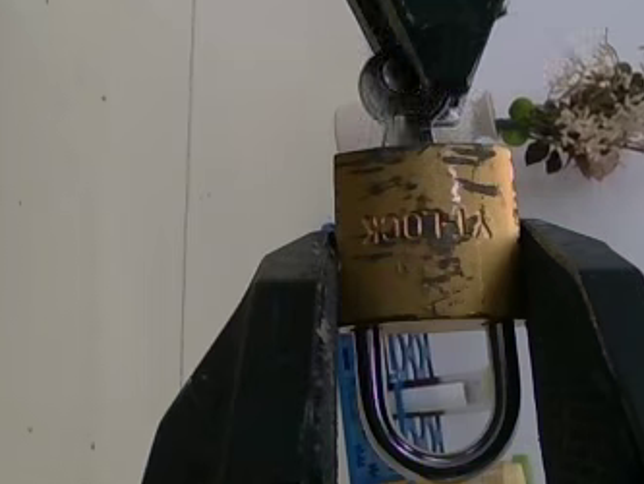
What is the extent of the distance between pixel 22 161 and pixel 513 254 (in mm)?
224

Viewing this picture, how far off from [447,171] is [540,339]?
0.078 feet

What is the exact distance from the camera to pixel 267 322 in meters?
0.077

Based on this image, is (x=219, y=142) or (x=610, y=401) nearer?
(x=610, y=401)

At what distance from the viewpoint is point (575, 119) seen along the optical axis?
70.2cm

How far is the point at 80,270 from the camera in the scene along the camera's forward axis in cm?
29.7

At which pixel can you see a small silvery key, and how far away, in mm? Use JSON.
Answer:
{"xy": [407, 115], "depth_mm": 103}

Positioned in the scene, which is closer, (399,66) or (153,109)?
(399,66)

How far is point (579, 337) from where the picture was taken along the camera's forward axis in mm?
75

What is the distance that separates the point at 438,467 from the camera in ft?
0.345

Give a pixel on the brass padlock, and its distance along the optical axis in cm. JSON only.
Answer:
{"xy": [426, 233], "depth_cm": 9.7}

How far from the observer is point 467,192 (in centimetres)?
9.7

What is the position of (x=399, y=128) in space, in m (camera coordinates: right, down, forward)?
(0.011, -0.016, 0.104)

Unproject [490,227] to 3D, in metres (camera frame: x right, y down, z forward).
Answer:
(0.021, -0.002, 0.097)

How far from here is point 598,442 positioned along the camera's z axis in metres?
0.070

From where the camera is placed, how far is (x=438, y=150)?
98 mm

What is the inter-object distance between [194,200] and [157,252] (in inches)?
1.84

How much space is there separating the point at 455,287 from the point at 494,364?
0.011 m

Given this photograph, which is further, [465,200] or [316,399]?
[465,200]
